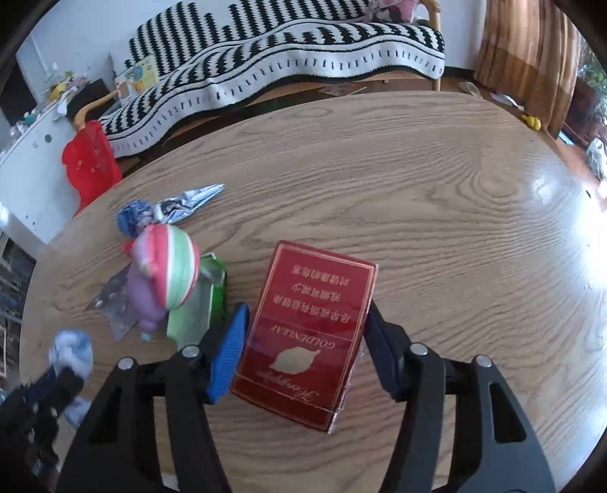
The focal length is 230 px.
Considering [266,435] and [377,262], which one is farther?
[377,262]

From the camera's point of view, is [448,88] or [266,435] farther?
[448,88]

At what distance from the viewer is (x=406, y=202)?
0.163 meters

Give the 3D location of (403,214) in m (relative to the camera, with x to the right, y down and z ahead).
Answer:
(0.072, -0.025, 0.158)

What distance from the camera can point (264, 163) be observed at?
0.219 metres

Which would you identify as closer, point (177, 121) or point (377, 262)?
point (377, 262)

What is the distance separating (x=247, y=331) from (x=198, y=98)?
2.792 feet

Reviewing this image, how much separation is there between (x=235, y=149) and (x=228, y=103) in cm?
60.9

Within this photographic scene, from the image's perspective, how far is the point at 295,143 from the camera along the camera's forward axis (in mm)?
226

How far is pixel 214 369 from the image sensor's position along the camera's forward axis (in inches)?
2.72

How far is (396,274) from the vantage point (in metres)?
0.138

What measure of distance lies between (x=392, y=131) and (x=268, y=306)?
0.698 ft

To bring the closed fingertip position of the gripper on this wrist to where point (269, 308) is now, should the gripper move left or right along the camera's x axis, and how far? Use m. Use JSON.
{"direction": "left", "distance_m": 0.019}

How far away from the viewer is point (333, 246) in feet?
0.515

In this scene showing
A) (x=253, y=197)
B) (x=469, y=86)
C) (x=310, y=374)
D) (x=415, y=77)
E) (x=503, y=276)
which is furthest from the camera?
(x=469, y=86)

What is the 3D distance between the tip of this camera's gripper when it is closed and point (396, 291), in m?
0.056

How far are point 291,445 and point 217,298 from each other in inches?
3.94

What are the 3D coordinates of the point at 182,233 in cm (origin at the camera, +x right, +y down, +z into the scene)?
(-7.8, -0.9, 13.3)

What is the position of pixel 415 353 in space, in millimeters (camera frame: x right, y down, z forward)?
(41, 39, 72)

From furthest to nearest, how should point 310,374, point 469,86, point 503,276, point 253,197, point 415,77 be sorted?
point 469,86, point 415,77, point 253,197, point 503,276, point 310,374

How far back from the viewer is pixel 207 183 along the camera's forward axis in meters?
0.223

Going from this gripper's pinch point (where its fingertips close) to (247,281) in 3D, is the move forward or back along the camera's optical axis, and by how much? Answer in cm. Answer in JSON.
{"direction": "forward", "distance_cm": 2.7}

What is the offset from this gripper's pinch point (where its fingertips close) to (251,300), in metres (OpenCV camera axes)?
(-0.036, -0.002, 0.019)

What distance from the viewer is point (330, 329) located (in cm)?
10.4

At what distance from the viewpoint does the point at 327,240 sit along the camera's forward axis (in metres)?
0.160

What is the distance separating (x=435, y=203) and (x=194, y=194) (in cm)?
20.5

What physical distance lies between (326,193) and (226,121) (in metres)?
0.909
